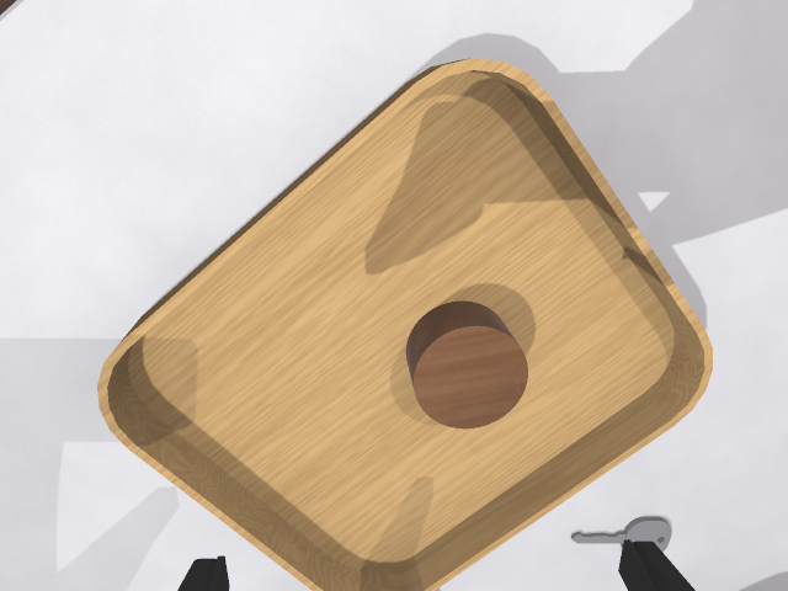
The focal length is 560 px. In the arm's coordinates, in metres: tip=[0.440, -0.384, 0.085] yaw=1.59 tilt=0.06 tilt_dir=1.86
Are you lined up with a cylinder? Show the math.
Cylinder: at (466, 365)
Going straight down, the gripper lands at: (384, 338)
Error right in the image ≈ 0.029 m
Error up in the image ≈ -0.001 m
Image right, in the arm's axes = (cos(yaw), sin(yaw)) = (cos(1.59), sin(1.59)) = (-0.019, 1.000)
Image up, in the arm's axes = (-sin(yaw), cos(yaw)) = (-1.000, -0.019)
Move = error right × image right + error up × image up = 0.029 × (-0.019, 1.000) + (-0.001) × (-1.000, -0.019) = (0.000, 0.029) m
Goal = tip + move = (0.440, -0.384) + (0.000, 0.029) = (0.440, -0.355) m
Length of the move = √(0.000² + 0.029²) = 0.029 m
Lined up (within 0.02 m)? 0.029 ≥ 0.02, so no
